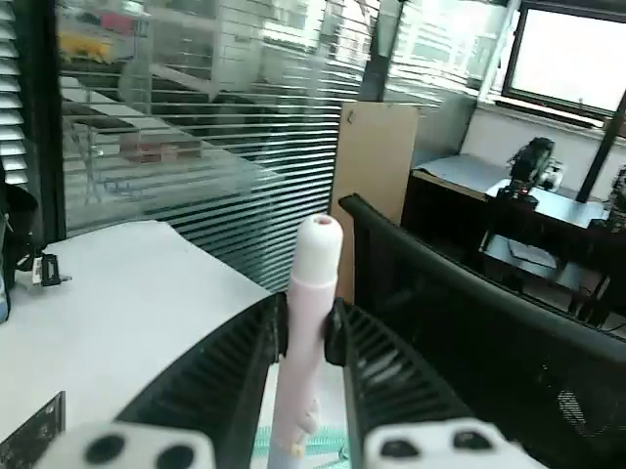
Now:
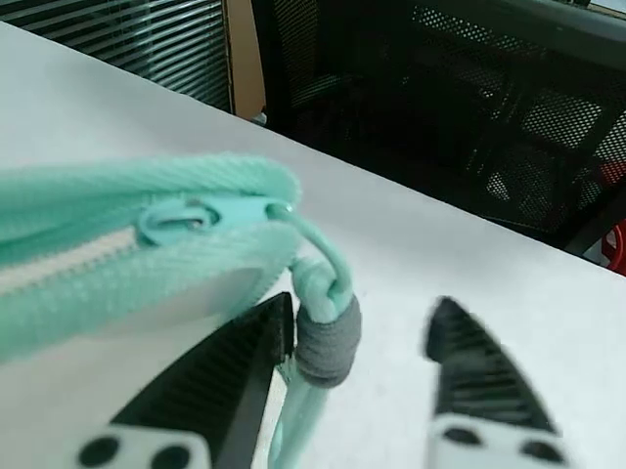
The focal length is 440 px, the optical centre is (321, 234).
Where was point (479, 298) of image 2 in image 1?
out of view
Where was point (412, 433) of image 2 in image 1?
out of view
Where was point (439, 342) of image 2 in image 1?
on the gripper
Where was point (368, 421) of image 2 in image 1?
out of view
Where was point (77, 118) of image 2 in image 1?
[218, 319]
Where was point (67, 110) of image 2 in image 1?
[212, 313]
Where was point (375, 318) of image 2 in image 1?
out of view
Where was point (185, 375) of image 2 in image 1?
on the gripper
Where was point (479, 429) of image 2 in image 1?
on the gripper
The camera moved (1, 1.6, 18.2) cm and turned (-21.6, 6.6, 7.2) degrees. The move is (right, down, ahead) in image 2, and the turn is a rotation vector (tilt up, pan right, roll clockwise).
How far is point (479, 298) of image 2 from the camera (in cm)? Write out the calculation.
Same point in image 1: out of view, so can't triangulate
Estimated depth ≈ 33.6 cm
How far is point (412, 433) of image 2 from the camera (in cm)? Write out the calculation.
Same point in image 1: out of view, so can't triangulate
Estimated depth ≈ 25.9 cm
